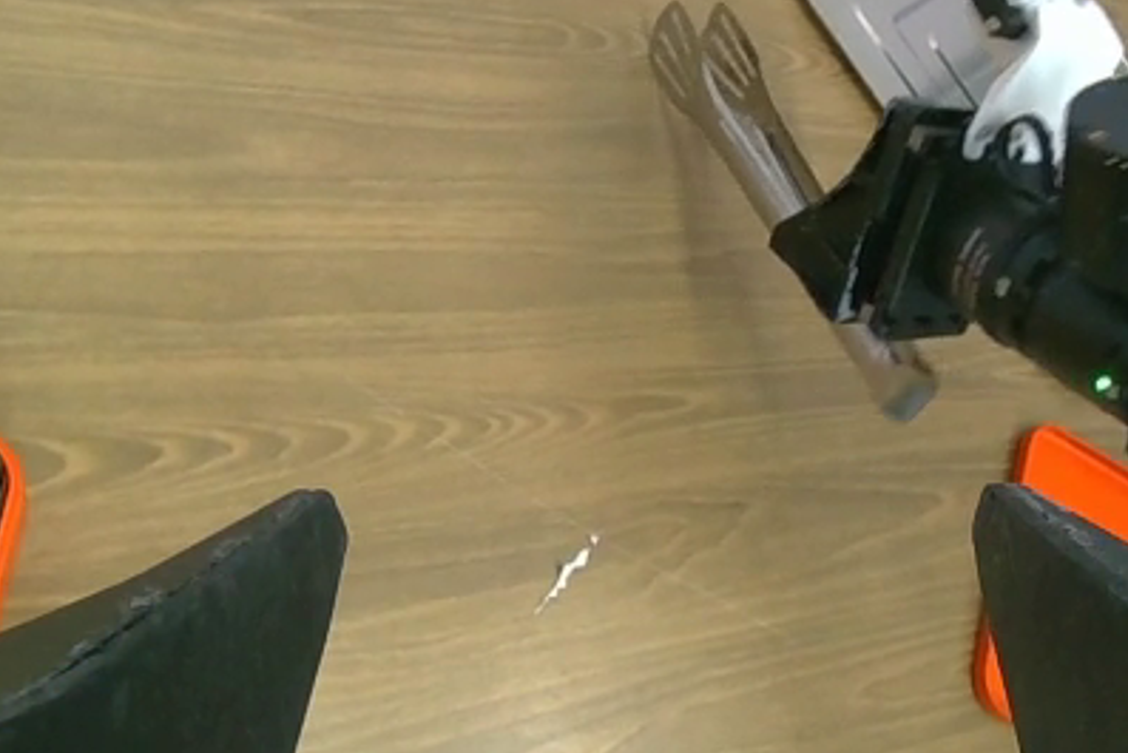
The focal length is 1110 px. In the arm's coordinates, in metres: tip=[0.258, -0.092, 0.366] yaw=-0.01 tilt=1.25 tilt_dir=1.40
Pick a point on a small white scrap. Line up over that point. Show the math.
Small white scrap: pixel (583, 555)
Spot straight below the gripper: (273, 679)
Error right in the image ≈ 0.135 m
Error up in the image ≈ 0.061 m
Image right, in the arm's axes = (cos(yaw), sin(yaw)) = (cos(-0.01), sin(-0.01)) = (1.000, -0.010)
Image up, in the arm's axes = (-sin(yaw), cos(yaw)) = (0.010, 1.000)
Move = error right × image right + error up × image up = 0.135 × (1.000, -0.010) + 0.061 × (0.010, 1.000) = (0.136, 0.060) m
New position = tip + move = (0.258, -0.092) + (0.136, 0.060) = (0.394, -0.032) m
Length of the move = √(0.136² + 0.060²) = 0.149 m
Already lined up (within 0.02 m)? 0.149 ≥ 0.02, so no
